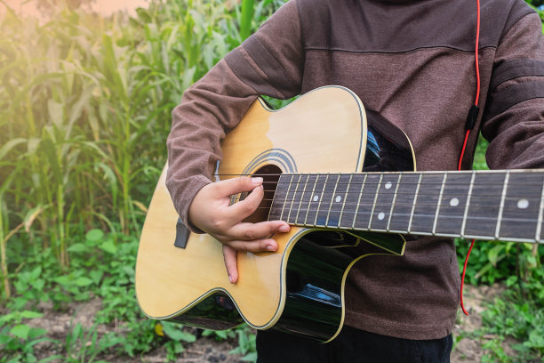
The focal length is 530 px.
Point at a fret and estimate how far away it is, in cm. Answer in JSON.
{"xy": [501, 204], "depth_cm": 39.5}
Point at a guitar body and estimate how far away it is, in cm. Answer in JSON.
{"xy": [301, 252], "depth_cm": 56.0}
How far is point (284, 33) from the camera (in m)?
0.69
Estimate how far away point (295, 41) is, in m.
0.70
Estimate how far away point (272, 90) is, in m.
0.72
